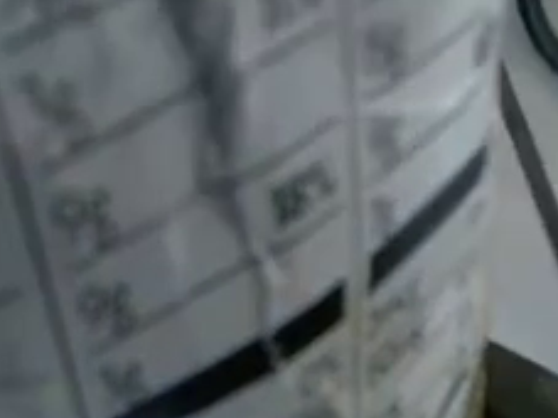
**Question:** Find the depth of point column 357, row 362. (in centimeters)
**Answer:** 6 centimeters

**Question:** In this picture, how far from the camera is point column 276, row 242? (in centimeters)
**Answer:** 5 centimeters

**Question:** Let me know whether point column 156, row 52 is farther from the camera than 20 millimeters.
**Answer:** yes

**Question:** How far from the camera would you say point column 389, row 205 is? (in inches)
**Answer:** 2 inches

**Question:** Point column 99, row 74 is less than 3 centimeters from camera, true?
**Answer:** no

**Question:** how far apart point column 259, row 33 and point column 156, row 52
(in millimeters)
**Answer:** 7 millimeters

